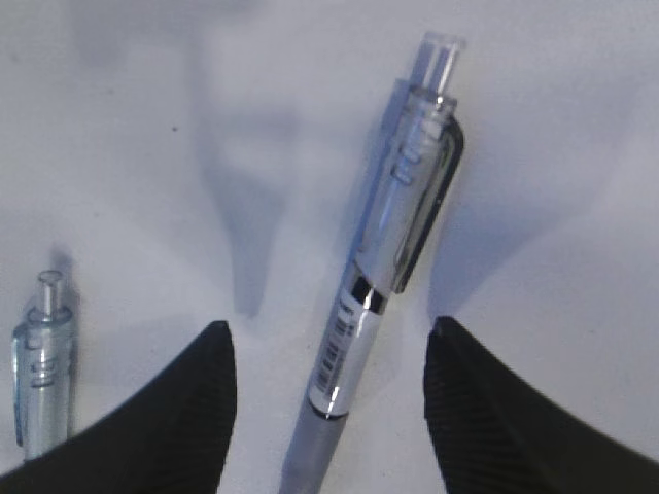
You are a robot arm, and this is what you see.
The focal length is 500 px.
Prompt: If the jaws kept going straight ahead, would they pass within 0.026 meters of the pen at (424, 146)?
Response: no

